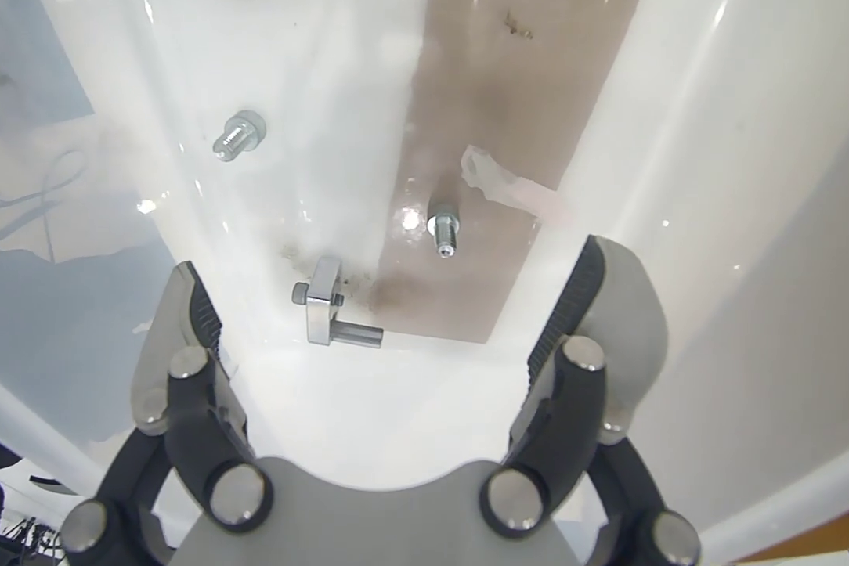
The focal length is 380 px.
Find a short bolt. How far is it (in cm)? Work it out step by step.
Position in the image: (240, 135)
Edges: (225, 122), (252, 150)
Size in the image = √((252 − 225)² + (150 − 122)²) = 39 px
True size ≈ 1.2 cm
Depth = focal length × true size / size in the image = 380 × 1.2 / 39 = 11.7 cm
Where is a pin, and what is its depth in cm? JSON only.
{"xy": [328, 311], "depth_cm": 15.7}
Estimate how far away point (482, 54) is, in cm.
11.2
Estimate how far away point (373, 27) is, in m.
0.109
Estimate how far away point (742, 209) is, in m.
0.139
